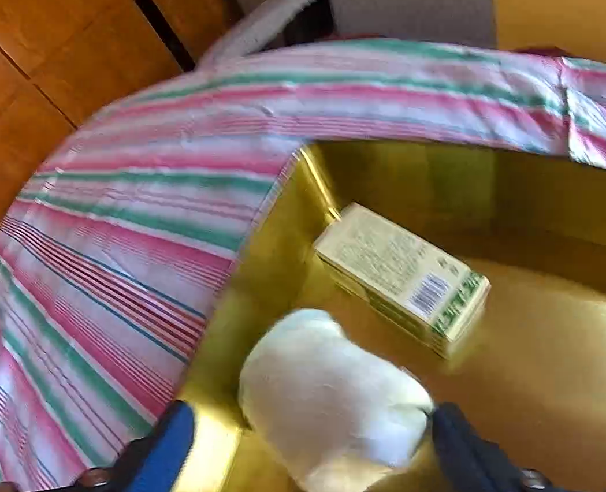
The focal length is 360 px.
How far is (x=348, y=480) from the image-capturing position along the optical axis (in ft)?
0.330

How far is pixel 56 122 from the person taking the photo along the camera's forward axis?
0.685m

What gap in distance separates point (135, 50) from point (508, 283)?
1.059m

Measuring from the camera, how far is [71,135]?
0.591 m

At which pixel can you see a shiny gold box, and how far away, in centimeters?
[575,366], 11.7 centimeters

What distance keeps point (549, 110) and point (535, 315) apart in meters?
0.158

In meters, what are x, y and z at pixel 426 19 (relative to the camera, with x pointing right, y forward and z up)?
(0.257, 0.628, 0.507)

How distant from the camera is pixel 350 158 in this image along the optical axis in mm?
172

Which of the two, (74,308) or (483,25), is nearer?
(74,308)

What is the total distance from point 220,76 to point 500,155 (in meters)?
0.342

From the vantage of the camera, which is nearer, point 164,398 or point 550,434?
point 550,434

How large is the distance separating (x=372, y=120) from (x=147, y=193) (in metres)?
0.210

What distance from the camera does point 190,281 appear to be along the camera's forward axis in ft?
0.752

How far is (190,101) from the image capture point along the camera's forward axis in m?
0.389

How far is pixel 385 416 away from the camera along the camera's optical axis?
0.100 m

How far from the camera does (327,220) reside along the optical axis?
19.7cm

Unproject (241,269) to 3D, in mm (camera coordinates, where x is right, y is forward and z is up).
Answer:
(-25, 147, -9)

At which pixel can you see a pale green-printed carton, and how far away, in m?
(401, 279), 0.136 m

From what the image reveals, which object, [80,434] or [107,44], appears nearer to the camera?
[80,434]
